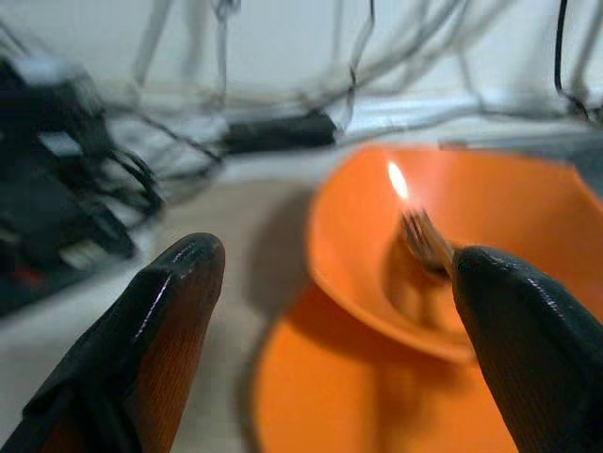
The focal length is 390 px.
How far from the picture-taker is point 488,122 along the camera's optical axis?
0.55m

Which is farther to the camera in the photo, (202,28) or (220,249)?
(202,28)

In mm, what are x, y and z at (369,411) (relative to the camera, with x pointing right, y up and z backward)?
(33, -95, -197)

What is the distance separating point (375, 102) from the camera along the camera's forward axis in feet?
1.72

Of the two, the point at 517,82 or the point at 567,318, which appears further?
the point at 517,82

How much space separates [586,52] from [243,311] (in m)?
0.61

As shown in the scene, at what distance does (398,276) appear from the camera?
0.887 feet

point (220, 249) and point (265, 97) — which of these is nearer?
point (220, 249)

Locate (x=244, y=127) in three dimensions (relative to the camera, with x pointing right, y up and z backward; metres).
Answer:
(-0.076, 0.124, -0.473)

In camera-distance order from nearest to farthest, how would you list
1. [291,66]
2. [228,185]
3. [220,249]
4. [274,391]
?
[220,249] → [274,391] → [228,185] → [291,66]

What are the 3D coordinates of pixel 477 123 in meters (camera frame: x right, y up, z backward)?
(0.247, 0.151, -0.545)

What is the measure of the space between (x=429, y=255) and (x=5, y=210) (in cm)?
29.5

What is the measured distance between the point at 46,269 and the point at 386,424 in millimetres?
254

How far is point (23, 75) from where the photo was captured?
364 millimetres

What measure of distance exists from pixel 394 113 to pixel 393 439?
438mm

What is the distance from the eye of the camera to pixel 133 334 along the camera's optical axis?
2.40 inches

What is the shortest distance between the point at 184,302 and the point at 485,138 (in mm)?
524

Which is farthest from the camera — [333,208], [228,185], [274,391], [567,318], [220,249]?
[228,185]

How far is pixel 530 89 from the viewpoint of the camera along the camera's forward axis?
0.56 metres

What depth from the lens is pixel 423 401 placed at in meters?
0.20

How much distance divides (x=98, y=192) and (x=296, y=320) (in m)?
0.26

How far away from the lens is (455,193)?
0.991 feet

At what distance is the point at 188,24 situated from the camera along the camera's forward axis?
435 millimetres
